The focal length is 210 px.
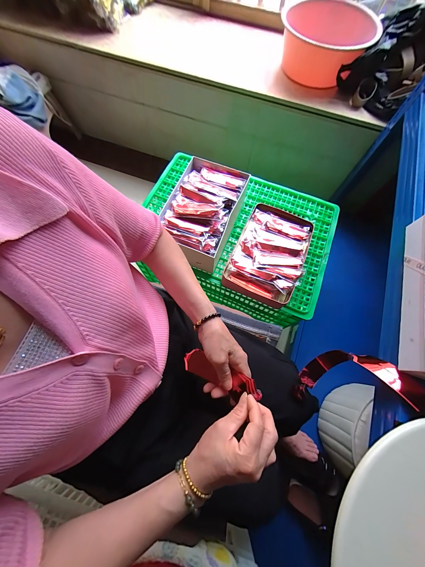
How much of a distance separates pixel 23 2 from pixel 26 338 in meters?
1.757

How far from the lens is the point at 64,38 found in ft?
3.303

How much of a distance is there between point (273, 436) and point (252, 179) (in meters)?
0.785

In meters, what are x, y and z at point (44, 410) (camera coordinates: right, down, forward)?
(-0.147, 0.111, 0.185)

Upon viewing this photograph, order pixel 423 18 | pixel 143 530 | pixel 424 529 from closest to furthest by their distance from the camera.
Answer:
pixel 143 530 → pixel 424 529 → pixel 423 18

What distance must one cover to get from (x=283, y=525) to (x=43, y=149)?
1049mm

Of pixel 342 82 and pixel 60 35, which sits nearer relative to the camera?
pixel 342 82

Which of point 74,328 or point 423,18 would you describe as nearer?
point 74,328

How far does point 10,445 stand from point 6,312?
0.351 feet

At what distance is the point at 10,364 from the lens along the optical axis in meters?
0.175

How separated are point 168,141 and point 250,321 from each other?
1.248 m

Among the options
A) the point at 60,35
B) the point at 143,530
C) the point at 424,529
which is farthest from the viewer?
the point at 60,35

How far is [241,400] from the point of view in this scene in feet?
0.947

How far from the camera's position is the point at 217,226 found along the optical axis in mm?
624

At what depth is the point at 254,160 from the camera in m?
1.199

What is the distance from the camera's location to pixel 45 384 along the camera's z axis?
0.606 feet

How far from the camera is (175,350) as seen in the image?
0.374 meters

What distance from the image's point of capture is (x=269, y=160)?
46.25 inches

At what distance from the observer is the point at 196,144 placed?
4.015 ft

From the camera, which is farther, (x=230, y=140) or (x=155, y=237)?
(x=230, y=140)

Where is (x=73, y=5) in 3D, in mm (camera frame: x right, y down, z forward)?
(-635, -1269, 968)

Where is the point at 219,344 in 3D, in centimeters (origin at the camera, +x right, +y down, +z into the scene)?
(1.1, 9.1, 31.6)

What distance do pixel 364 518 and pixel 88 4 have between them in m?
1.873
